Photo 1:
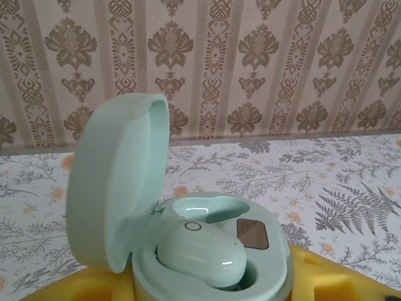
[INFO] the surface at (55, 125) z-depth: 51 centimeters.
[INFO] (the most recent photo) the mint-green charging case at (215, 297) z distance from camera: 6 centimeters.
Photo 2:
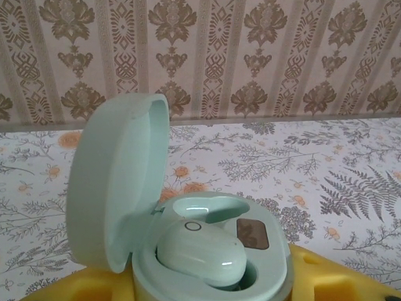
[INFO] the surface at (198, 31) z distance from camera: 46 centimeters.
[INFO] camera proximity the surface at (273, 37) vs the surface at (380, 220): The surface at (380, 220).
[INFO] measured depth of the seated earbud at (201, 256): 6 centimeters.
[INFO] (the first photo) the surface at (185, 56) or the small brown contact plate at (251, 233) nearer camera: The small brown contact plate at (251, 233).
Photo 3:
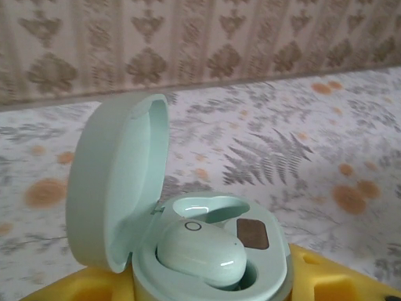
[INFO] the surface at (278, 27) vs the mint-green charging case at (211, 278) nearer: The mint-green charging case at (211, 278).
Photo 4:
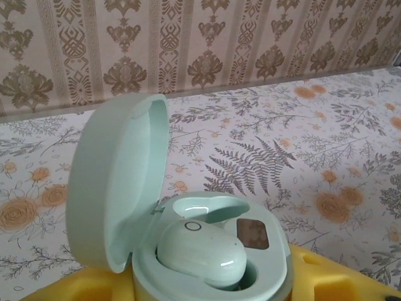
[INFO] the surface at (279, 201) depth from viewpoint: 38 centimeters.
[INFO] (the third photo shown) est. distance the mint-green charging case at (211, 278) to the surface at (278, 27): 56 centimeters.
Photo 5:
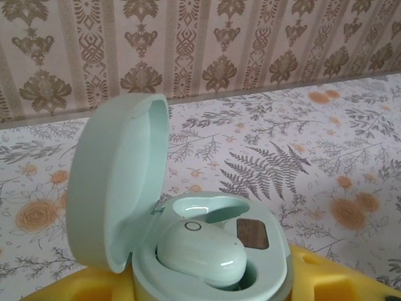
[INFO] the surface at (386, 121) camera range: 55 centimeters.
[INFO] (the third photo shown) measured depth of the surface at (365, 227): 36 centimeters.
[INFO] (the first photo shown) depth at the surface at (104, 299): 7 centimeters.
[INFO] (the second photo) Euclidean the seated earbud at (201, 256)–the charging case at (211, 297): 1 centimeter.
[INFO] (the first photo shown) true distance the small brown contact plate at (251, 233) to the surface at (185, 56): 43 centimeters.
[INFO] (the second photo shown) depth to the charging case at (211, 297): 6 centimeters.
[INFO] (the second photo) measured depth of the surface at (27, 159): 43 centimeters.
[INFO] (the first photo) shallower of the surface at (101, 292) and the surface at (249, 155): The surface at (101, 292).
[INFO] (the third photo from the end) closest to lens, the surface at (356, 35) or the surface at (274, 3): The surface at (274, 3).
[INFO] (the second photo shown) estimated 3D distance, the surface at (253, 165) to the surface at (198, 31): 22 centimeters.
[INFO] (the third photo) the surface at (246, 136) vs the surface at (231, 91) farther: The surface at (231, 91).
